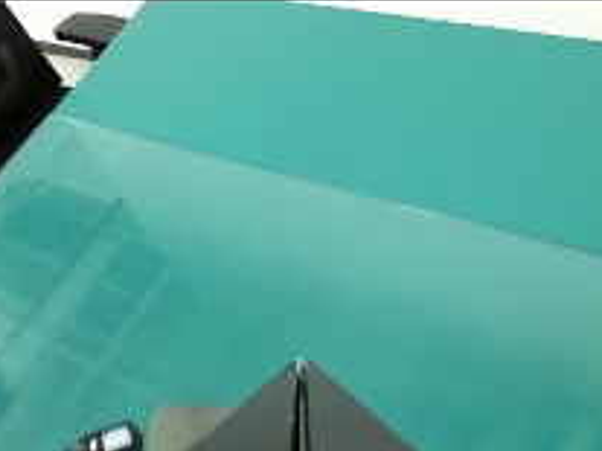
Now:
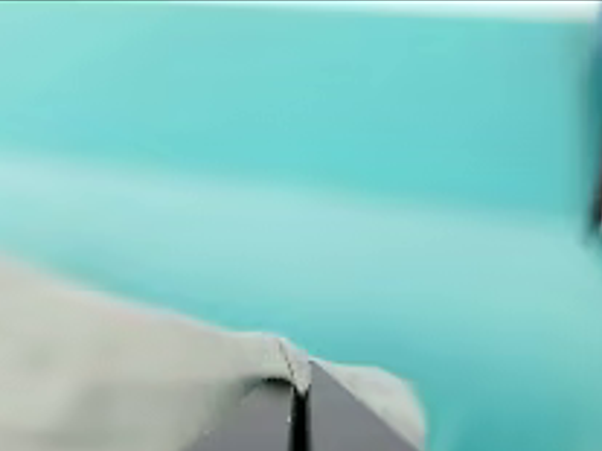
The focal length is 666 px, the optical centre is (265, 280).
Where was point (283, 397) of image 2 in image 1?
on the gripper
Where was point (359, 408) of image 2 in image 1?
on the gripper
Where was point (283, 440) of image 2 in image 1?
on the gripper
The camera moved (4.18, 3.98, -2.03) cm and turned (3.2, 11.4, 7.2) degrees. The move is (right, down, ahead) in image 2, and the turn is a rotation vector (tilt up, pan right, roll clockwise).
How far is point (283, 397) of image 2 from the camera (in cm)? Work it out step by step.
In image 1: it moves with the camera, so can't triangulate
Estimated depth ≈ 14.2 cm
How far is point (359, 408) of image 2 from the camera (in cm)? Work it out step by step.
In image 1: it moves with the camera, so can't triangulate
Estimated depth ≈ 13.7 cm
